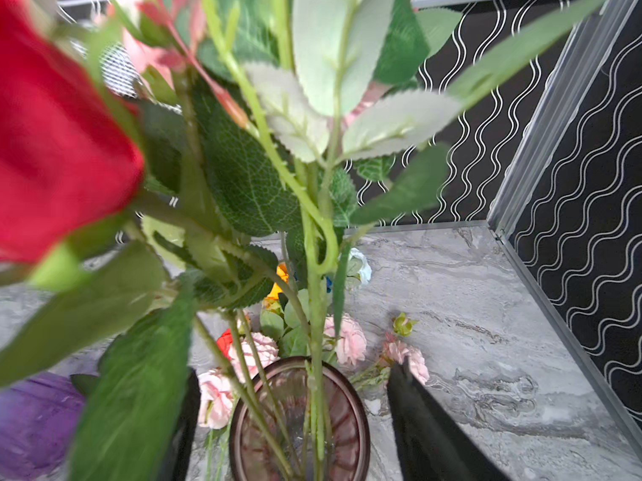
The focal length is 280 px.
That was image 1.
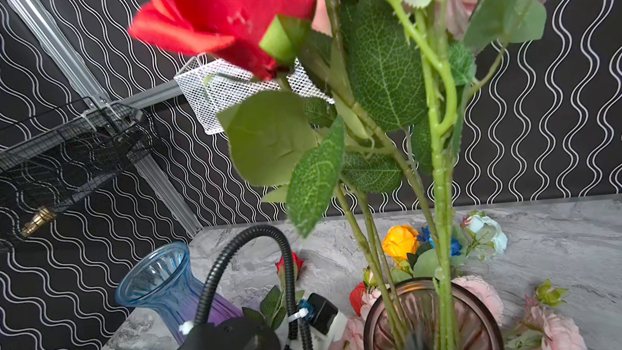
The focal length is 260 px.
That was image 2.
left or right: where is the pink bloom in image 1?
Left.
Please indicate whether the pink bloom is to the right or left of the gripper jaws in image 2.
Right.
